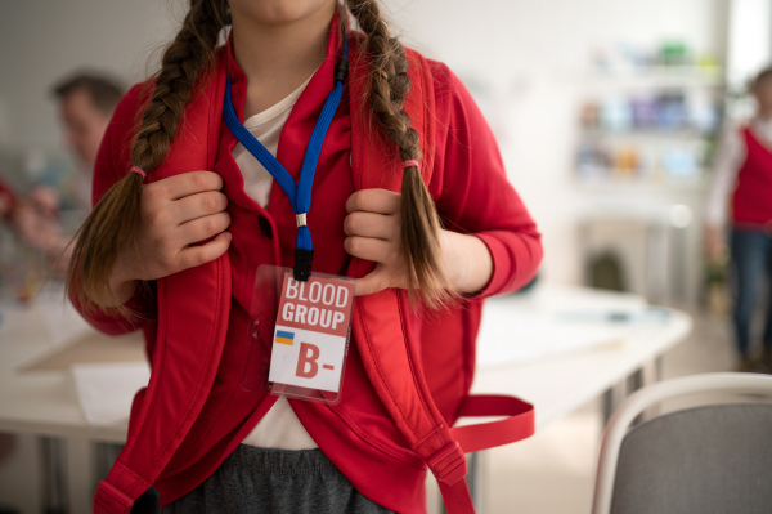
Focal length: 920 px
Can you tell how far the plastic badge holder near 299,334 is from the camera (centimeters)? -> About 77.2 cm
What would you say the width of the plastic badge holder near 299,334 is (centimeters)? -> About 8.4 cm
